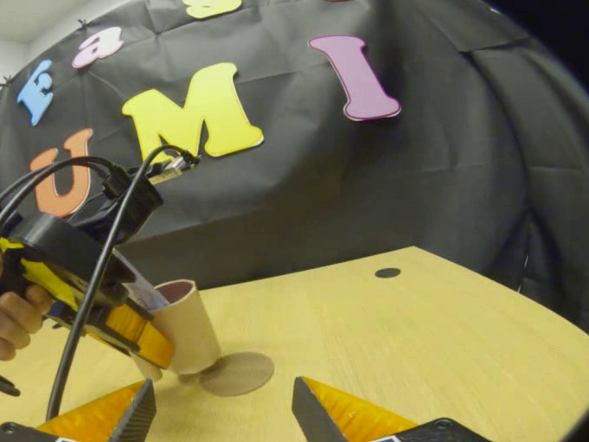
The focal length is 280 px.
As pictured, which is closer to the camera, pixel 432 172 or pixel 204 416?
pixel 204 416

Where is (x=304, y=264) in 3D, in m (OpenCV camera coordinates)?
(0.027, 0.119, 0.680)

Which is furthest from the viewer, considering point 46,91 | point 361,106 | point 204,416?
point 46,91

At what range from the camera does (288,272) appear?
683mm

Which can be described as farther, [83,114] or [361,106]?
[83,114]

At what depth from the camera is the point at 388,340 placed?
29.9 centimetres

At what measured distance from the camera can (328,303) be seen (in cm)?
45.7

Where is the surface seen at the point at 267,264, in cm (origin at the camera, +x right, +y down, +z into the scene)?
(-6.5, 12.1, 68.1)

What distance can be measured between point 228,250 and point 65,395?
523 mm

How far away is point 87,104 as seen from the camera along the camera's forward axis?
0.677 m

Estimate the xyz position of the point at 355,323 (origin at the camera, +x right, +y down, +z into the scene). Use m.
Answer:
(0.093, 0.157, 0.363)

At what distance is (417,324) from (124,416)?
34.5cm

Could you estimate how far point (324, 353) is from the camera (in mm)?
300

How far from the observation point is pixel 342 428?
83 mm

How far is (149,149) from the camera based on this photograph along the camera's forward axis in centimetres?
67.7

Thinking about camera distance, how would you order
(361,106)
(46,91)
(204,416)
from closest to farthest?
(204,416) < (361,106) < (46,91)

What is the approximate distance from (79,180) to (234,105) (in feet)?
1.828

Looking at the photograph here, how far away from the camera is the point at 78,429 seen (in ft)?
0.172

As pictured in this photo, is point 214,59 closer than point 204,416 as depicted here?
No

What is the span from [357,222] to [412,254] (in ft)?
0.521

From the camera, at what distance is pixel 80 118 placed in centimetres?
68.1

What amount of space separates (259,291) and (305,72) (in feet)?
2.038

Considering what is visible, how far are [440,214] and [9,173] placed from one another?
1.515 m
